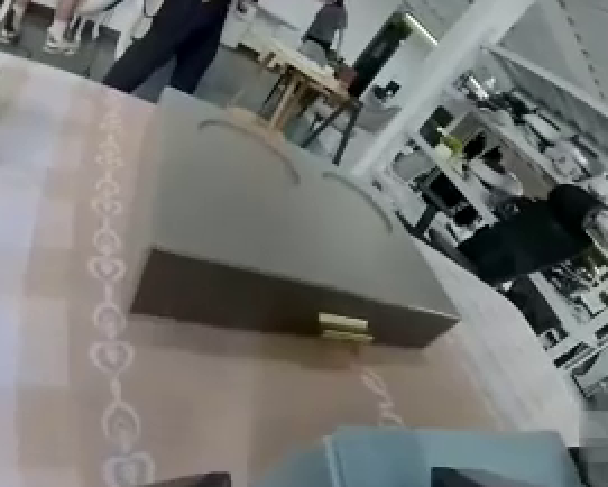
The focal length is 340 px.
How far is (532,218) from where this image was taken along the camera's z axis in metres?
1.32

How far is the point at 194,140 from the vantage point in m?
0.21

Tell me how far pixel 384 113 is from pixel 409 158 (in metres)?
1.13

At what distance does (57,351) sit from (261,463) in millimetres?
102

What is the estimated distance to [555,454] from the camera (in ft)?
0.56

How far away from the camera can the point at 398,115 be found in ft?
8.43

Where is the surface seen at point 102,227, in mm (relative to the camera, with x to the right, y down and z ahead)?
(-116, -12, 185)

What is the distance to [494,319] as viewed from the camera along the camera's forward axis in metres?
0.49

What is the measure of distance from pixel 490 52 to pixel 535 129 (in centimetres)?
84.2

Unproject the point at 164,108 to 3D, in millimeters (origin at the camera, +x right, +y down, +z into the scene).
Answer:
(-95, -94, 227)

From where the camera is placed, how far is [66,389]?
113 mm

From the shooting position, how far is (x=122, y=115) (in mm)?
287

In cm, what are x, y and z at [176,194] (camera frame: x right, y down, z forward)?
(-6.2, -2.5, 16.3)

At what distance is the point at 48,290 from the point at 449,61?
9.227 feet

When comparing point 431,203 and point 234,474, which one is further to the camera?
point 431,203

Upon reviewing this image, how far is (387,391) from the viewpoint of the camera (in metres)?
0.22

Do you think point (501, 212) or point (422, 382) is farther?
point (501, 212)

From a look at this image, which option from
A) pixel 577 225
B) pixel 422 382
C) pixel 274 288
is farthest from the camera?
pixel 577 225

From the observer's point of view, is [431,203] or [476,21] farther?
[476,21]

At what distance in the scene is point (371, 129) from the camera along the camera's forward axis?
254.8 cm

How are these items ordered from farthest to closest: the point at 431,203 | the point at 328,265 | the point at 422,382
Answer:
1. the point at 431,203
2. the point at 422,382
3. the point at 328,265

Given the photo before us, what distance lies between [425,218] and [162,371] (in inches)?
63.16

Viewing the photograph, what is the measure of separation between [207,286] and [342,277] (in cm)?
7.9
